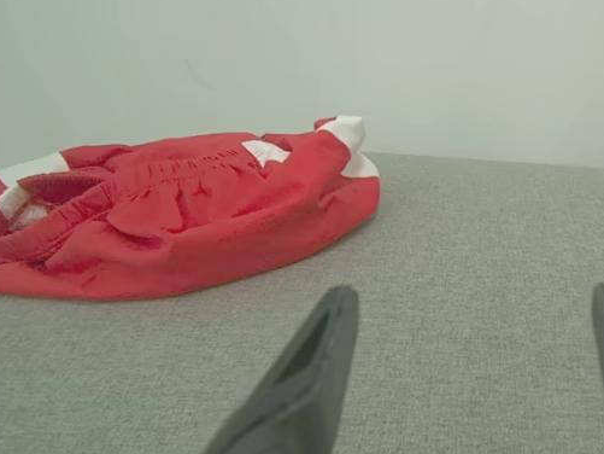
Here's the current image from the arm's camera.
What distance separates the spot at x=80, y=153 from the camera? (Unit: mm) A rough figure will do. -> 464
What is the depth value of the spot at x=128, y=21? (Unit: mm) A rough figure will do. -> 699
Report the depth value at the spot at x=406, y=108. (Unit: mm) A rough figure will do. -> 645
